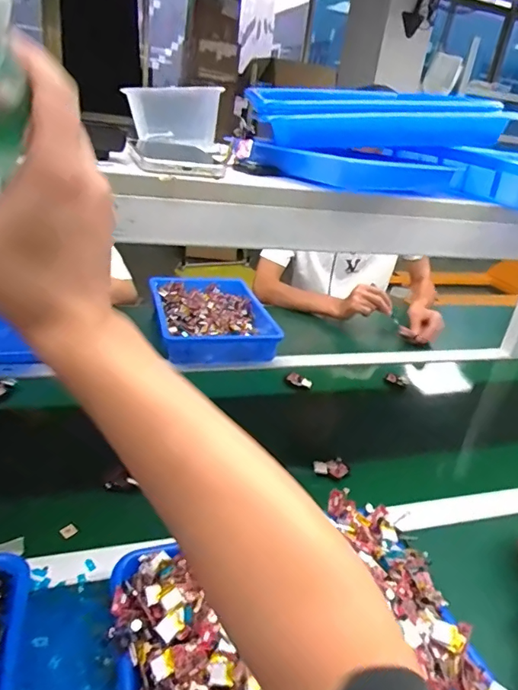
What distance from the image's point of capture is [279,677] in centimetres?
21.8

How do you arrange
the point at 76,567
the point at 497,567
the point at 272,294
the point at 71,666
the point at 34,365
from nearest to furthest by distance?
the point at 71,666, the point at 76,567, the point at 497,567, the point at 34,365, the point at 272,294

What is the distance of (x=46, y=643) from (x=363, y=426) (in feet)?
2.174

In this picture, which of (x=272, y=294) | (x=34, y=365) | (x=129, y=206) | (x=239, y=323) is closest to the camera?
(x=129, y=206)

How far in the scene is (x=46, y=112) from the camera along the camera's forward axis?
0.731ft

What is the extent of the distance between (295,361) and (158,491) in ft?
2.542

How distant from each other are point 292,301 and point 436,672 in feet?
3.157

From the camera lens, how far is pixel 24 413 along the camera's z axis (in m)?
0.831

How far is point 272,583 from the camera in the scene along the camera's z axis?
22.0cm

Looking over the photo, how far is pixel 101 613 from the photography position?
1.587 feet

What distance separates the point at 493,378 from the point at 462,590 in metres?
0.716

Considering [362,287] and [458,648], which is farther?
[362,287]

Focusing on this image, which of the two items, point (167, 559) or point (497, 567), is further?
point (497, 567)

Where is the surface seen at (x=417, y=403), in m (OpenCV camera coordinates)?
(0.318, 0.117, 0.962)

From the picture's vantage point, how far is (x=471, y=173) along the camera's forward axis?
1.717 feet

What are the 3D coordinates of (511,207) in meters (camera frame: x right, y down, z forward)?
(0.257, -0.140, 0.486)

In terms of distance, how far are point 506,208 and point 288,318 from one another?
820 millimetres

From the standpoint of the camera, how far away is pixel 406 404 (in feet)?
3.153

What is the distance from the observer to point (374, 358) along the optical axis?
1033mm

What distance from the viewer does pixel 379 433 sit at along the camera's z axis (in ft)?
3.171

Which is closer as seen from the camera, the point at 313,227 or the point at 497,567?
the point at 313,227

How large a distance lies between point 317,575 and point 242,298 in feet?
3.217

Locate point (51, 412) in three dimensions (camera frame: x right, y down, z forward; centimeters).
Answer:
(-36.1, 11.7, 83.0)
